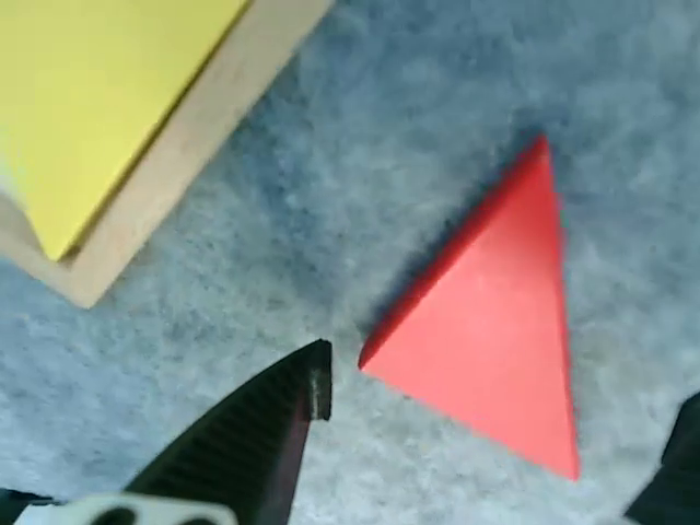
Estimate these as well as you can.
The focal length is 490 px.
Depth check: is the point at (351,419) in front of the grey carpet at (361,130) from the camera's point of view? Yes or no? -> No
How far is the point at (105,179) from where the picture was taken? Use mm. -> 101 millimetres
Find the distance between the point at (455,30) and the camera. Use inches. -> 3.3 inches
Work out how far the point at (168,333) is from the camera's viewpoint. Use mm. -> 140 millimetres
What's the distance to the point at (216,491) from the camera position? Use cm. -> 7.9 centimetres
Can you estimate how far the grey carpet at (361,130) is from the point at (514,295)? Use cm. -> 4.7 centimetres
